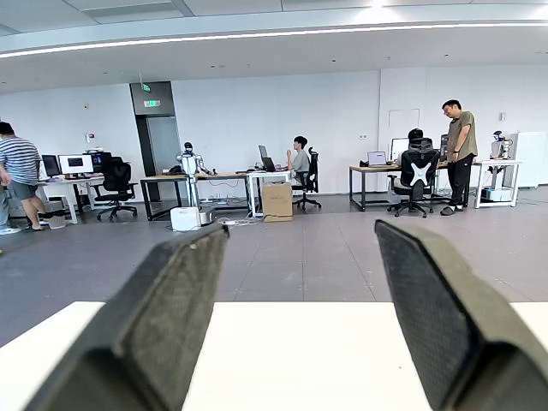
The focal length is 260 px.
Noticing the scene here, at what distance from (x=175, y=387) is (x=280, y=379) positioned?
0.31 m

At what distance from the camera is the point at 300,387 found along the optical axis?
317 mm

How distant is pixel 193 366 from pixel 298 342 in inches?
13.76

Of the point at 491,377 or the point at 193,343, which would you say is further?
the point at 193,343

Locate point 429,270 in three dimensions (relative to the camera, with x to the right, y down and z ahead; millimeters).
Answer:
(34, 13, 64)

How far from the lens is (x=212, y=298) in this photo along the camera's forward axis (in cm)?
8.7

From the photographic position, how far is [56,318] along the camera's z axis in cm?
47.1

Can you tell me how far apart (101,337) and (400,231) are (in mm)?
78

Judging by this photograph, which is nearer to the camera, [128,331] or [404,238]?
[128,331]

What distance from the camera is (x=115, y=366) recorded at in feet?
0.17

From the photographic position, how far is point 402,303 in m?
0.08

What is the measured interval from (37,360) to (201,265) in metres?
0.49

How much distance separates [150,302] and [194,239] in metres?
0.02

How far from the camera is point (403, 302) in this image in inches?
3.07

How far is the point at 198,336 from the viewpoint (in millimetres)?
77

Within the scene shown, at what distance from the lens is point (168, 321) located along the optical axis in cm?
6.3

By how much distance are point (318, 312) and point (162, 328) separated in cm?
43.2

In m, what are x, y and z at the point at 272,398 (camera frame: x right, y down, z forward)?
(-0.020, 0.210, 0.303)

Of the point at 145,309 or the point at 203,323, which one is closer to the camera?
the point at 145,309

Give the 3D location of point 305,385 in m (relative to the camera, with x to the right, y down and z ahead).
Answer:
(0.019, 0.205, 0.319)

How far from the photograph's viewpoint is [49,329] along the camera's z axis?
17.32 inches
